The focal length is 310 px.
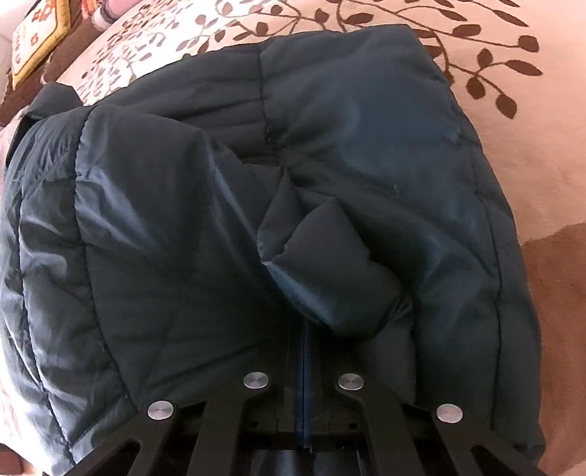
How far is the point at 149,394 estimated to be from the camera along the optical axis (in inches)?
3.76

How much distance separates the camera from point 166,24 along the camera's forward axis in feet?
1.229

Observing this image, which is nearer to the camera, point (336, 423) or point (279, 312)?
point (336, 423)

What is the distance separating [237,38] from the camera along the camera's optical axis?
0.881ft

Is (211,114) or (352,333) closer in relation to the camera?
(352,333)

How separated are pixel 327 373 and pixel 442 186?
0.070m

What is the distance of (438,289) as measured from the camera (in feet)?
0.305

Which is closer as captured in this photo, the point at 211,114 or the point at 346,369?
the point at 346,369

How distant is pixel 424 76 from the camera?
0.107m

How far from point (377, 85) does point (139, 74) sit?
1.181ft

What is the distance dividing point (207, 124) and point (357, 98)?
0.209 ft

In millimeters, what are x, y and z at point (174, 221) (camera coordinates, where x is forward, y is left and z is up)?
(102, 40, 6)

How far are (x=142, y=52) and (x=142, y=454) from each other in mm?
488

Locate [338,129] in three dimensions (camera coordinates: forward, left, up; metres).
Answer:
(0.114, -0.017, 0.042)

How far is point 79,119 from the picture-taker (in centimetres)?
10.3

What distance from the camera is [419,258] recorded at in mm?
97

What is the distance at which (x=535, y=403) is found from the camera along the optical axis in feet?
0.227
